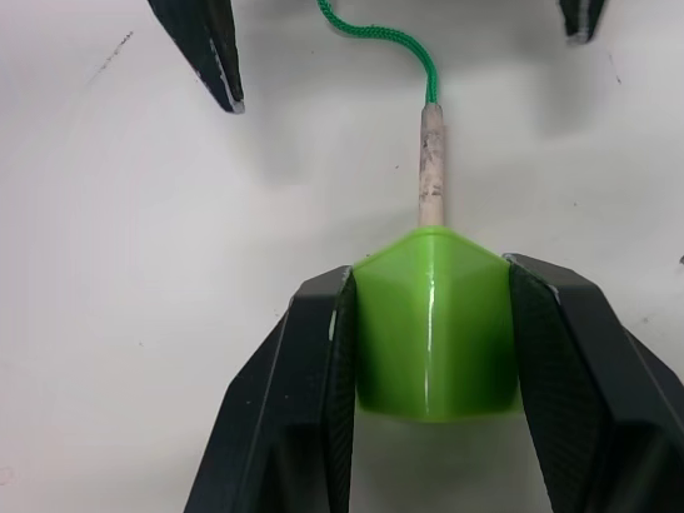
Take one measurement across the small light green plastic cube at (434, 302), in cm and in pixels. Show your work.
Actual size ≈ 3.3 cm
Edges: (432, 225), (438, 422)
Size in the image = √((438 - 432)² + (422 - 225)²) = 197 px
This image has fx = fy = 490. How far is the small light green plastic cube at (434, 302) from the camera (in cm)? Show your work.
Depth = focal length · actual size / size in the image = 490 · 3.3 / 197 = 8.2 cm
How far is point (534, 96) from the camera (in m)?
0.12
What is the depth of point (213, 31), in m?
0.09
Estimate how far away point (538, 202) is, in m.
0.11
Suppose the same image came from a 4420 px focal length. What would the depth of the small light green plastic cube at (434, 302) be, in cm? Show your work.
Depth = focal length · actual size / size in the image = 4420 · 3.3 / 197 = 74.0 cm
